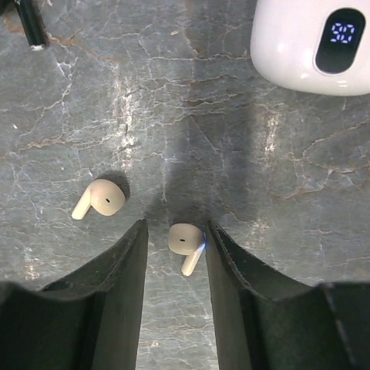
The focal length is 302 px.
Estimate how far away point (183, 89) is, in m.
0.13
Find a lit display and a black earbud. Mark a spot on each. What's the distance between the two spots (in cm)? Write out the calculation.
Lit display: at (332, 42), depth ~ 9.6 cm
Black earbud: at (27, 20), depth ~ 12.1 cm
Offset across the image ~ 11.2 cm
Depth offset = 12.1 - 9.6 = 2.5 cm
Total distance = sqrt(offset across the image**2 + depth offset**2) = sqrt(11.2**2 + 2.5**2) = 11.5 cm
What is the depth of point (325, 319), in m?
0.04
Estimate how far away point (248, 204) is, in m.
0.14
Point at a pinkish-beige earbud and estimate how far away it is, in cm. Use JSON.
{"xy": [185, 243], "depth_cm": 14.8}
